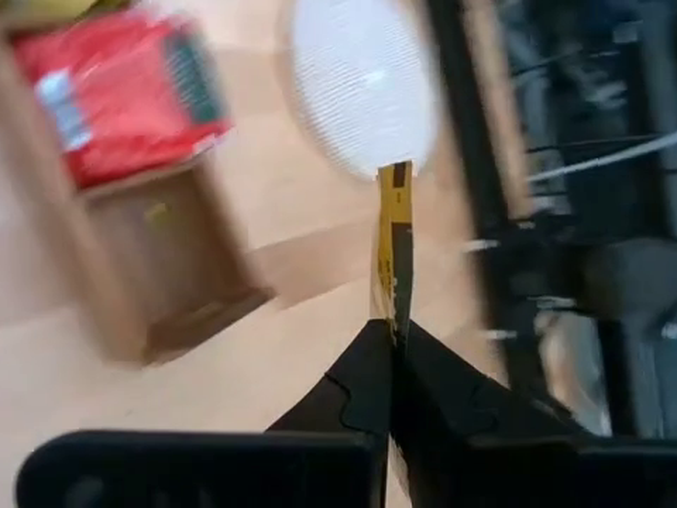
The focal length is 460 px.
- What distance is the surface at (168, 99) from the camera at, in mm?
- Maybe 217 mm.
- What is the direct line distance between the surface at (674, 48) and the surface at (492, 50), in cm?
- Estimated: 35.3 cm.
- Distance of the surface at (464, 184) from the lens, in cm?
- Looks like 53.1 cm.
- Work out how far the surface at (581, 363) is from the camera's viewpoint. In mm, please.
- It's about 709 mm away.
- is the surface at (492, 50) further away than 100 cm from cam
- No
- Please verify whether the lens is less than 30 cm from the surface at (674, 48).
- No
